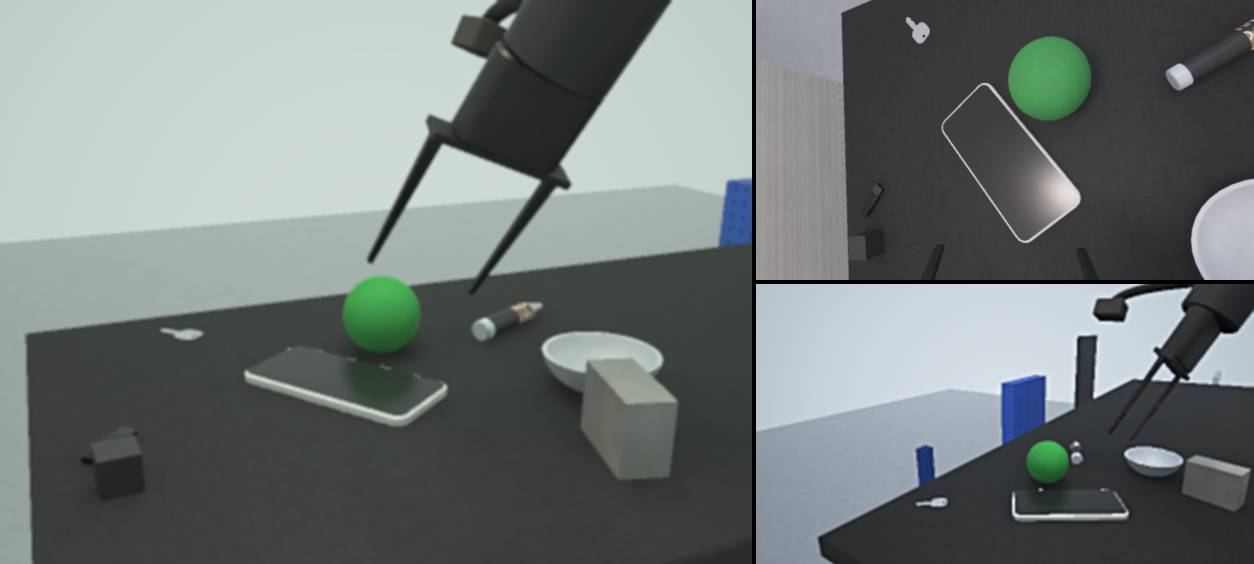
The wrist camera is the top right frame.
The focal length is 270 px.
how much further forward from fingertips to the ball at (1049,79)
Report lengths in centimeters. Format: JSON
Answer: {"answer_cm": 7.0}
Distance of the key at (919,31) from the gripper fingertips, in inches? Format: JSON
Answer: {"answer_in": 10.6}
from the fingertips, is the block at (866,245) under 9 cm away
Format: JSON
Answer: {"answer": false}
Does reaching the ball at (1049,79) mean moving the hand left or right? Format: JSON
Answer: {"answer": "right"}
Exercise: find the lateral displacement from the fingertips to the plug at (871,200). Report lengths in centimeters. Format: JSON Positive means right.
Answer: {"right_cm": -16.8}
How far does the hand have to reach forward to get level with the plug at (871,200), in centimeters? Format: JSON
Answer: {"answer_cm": 14.8}
